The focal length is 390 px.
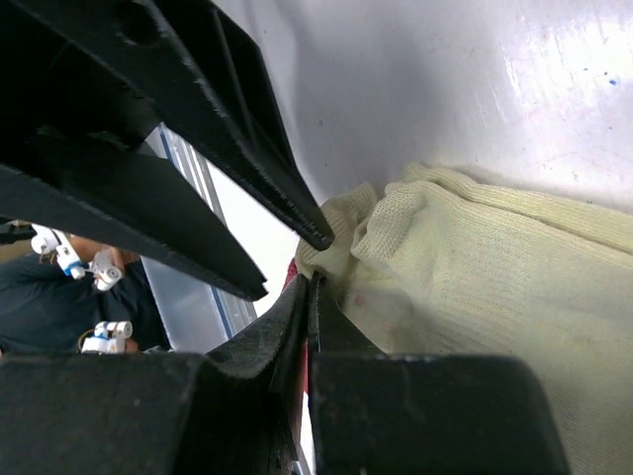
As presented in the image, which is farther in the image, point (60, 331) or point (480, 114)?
point (60, 331)

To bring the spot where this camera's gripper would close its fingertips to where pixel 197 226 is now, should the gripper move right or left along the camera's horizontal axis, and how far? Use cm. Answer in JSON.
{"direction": "left", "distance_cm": 3.9}

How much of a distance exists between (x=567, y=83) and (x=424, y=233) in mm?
53

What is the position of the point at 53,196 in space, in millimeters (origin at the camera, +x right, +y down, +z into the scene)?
(-69, -10, 98)

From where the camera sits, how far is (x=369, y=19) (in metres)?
0.125

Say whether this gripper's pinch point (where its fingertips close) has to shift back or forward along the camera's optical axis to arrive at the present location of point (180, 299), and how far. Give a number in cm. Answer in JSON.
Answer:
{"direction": "forward", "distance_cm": 37.7}

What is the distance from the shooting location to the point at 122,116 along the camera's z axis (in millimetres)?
134

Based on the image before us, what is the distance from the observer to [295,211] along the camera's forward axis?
0.116 m

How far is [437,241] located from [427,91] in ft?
0.146

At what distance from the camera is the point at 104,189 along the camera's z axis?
107mm

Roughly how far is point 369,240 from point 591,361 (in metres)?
0.067

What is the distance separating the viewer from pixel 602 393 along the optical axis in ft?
0.295

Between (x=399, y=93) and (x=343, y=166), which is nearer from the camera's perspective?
(x=399, y=93)

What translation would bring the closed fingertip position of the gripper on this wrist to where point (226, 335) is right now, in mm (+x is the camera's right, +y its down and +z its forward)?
(-88, 76, 218)

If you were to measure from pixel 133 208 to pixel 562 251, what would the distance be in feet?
0.372

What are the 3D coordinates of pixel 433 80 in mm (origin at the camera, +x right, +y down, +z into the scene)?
(31, -45, 112)

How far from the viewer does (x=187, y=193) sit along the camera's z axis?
144 mm

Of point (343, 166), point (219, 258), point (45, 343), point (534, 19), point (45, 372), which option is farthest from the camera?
point (45, 343)

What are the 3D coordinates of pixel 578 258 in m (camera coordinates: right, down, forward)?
(0.057, 0.005, 0.087)

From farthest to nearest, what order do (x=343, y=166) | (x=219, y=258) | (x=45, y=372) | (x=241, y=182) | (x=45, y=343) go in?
1. (x=45, y=343)
2. (x=343, y=166)
3. (x=219, y=258)
4. (x=241, y=182)
5. (x=45, y=372)

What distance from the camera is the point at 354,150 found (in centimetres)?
14.9

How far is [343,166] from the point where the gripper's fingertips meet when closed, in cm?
4.9

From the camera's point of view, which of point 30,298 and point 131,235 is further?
point 30,298

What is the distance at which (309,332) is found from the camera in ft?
0.296

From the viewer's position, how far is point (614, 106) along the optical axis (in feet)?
0.257

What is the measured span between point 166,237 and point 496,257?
0.306 ft

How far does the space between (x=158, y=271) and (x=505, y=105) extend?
2.014ft
